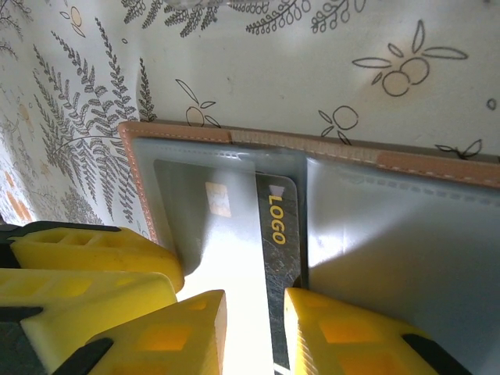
Input: Please give the horizontal and the vertical move that line up the jaws with the silvery-grey credit card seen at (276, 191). Use cm.
Output: right by 0.5; up by 3.7
Input: distance from camera to the silvery-grey credit card? Use cm. Digits only.
Output: 8.0
